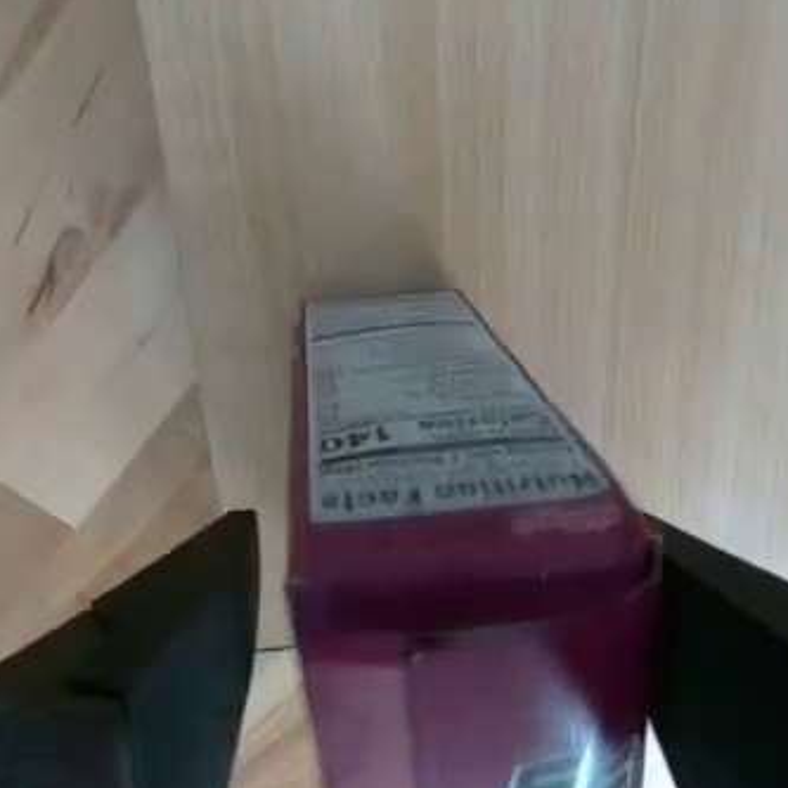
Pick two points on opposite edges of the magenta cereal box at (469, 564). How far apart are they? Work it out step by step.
Real size: about 4.1 cm
Edge pixels: (289, 564), (661, 564)
Apparent size = 661 - 289 = 372 px
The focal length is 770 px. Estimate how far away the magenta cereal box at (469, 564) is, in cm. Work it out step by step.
Distance = focal length * real size / apparent size = 770 * 4.1 / 372 = 8.5 cm
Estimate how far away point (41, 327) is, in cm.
23.3
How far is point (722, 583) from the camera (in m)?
0.079
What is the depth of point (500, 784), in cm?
8.7
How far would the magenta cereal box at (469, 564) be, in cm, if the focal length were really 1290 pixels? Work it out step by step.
Distance = focal length * real size / apparent size = 1290 * 4.1 / 372 = 14.2 cm
